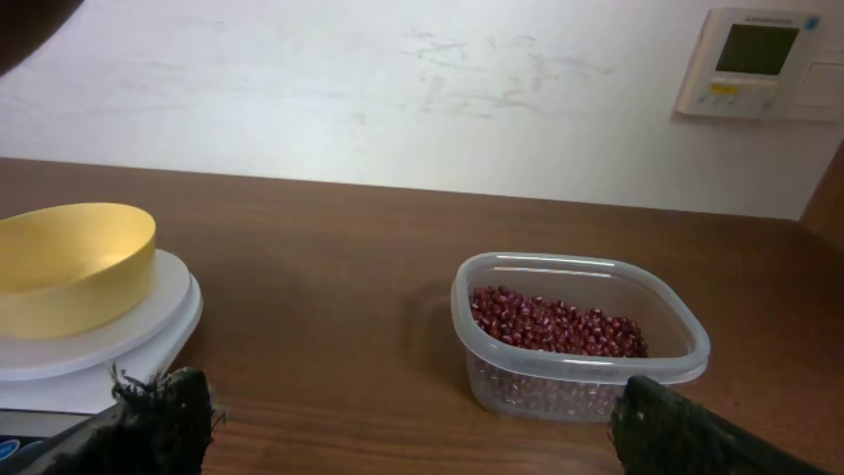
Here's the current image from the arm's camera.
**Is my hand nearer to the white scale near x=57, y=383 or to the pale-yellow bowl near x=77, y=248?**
white scale

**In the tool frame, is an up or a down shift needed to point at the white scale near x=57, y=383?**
down

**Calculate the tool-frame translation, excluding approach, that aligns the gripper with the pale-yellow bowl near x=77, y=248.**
left by 26.8 cm; down by 7.5 cm

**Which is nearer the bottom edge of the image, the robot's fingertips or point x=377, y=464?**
point x=377, y=464

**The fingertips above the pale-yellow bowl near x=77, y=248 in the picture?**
no

